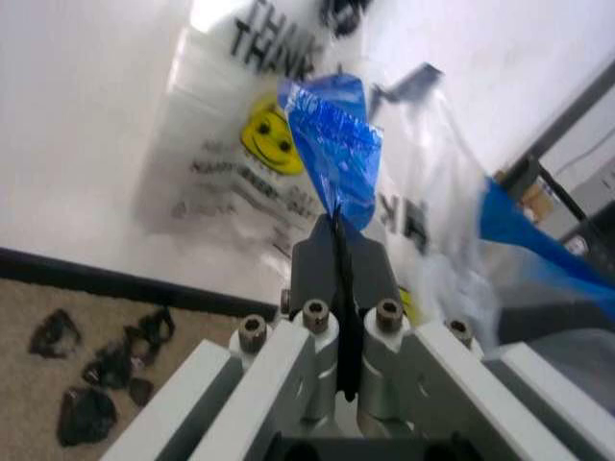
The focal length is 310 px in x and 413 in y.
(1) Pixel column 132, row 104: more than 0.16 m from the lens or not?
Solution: Yep
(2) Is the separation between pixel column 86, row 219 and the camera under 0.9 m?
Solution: Yep
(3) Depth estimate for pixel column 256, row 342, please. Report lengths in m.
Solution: ~0.085 m
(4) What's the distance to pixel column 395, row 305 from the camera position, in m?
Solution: ~0.089 m
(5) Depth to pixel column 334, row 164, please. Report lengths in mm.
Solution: ~142 mm
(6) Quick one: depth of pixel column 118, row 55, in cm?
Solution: ~35.7 cm
